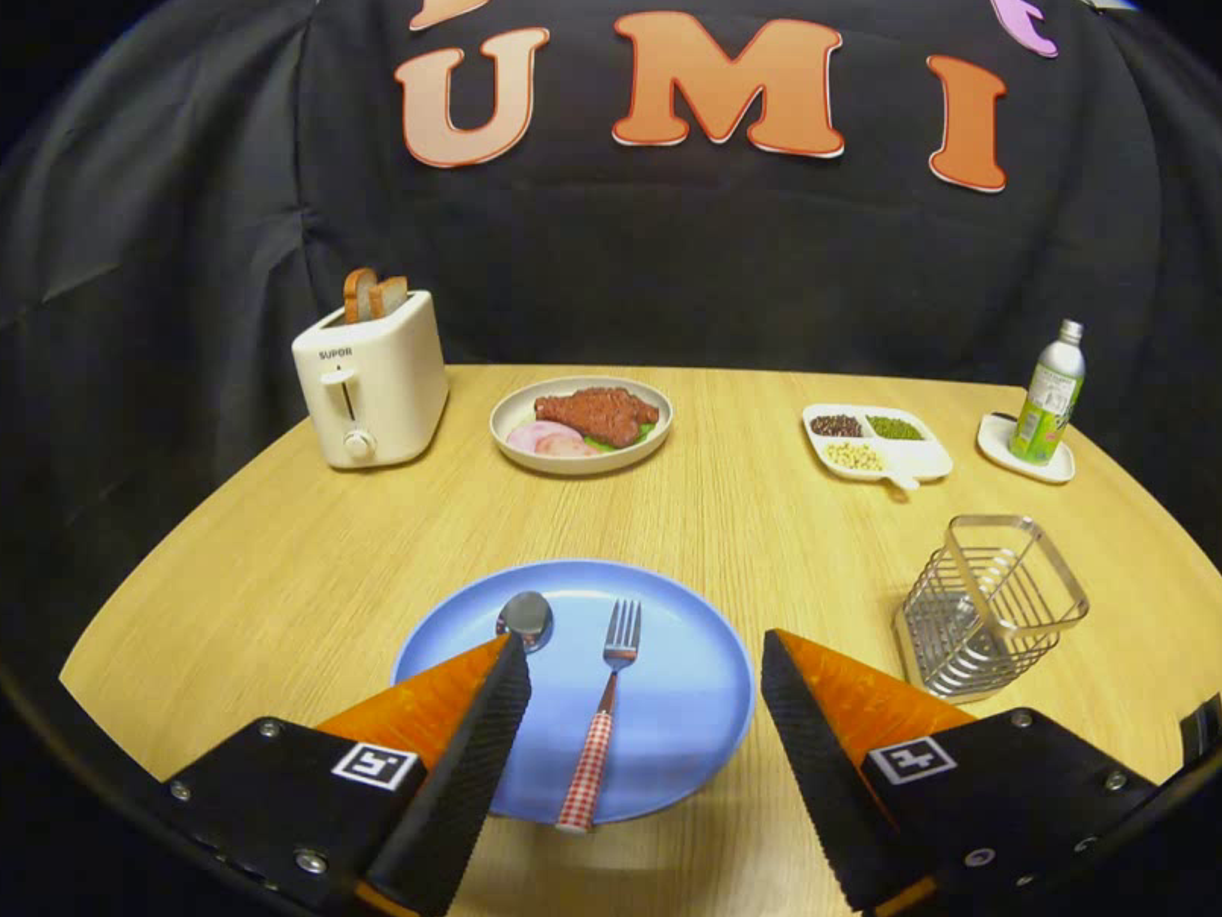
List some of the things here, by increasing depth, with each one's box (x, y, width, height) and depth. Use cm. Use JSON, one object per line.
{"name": "blue plate", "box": [395, 560, 359, 264], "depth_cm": 24.1}
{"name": "fork", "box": [556, 600, 85, 233], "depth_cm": 27.9}
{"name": "metal spoon", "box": [496, 591, 57, 63], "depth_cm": 29.2}
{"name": "green bottle", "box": [1009, 319, 76, 146], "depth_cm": 39.2}
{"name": "white toaster", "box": [291, 290, 157, 179], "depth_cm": 42.8}
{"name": "white divided tray", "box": [802, 404, 151, 86], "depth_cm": 44.7}
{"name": "round white plate", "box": [976, 414, 100, 70], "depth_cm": 50.9}
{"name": "brown meat", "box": [534, 387, 125, 61], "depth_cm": 52.6}
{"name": "round white plate", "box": [490, 375, 184, 102], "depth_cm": 56.4}

